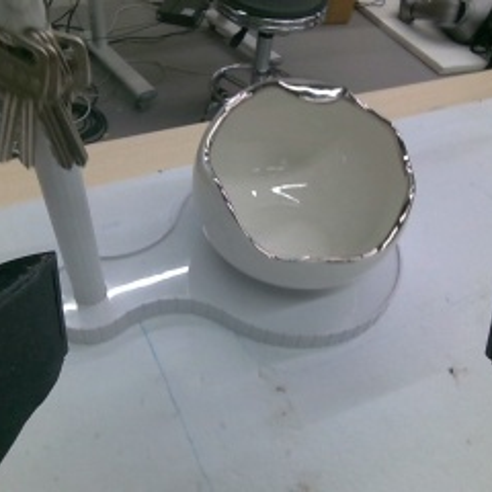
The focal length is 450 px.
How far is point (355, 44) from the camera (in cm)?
211.9
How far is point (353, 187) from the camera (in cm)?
30.9
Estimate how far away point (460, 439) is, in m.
0.256
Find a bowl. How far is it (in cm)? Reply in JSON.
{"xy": [306, 183], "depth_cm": 32.9}
